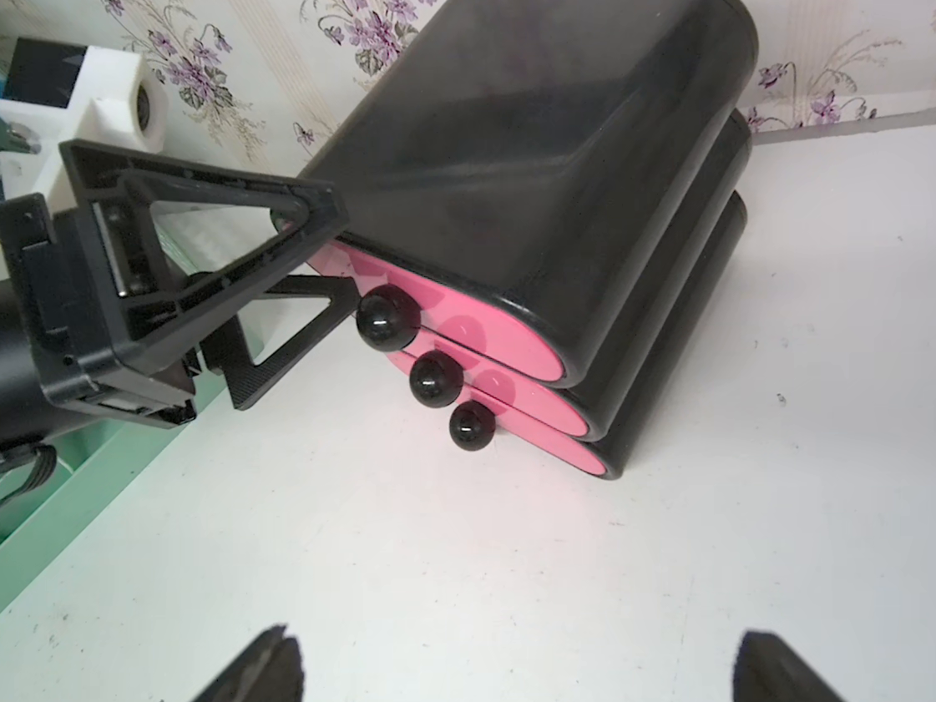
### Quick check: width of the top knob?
Around 29 mm across.

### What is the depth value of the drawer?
I'd estimate 238 mm.

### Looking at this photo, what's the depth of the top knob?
I'd say 252 mm.

